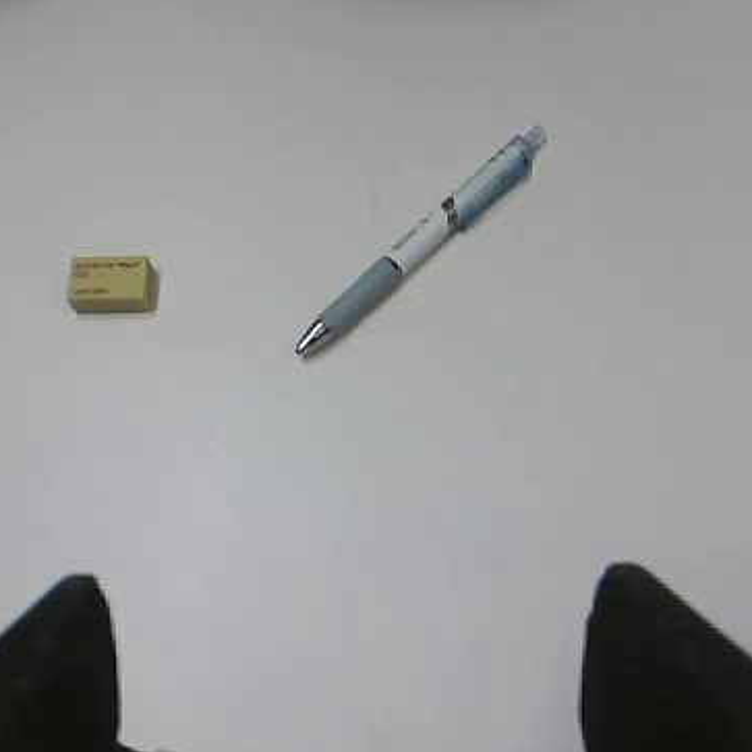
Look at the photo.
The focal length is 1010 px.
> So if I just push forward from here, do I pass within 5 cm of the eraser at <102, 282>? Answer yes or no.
No.
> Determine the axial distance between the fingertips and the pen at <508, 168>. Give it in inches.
13.0 in in the pointing direction.
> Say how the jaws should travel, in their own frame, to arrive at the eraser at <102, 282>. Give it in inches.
The gripper should go 3.8 in to the left, 1.6 in down and 11.9 in forward.
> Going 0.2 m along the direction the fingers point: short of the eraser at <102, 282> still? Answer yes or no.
Yes.
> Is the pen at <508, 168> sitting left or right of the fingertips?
My answer: right.
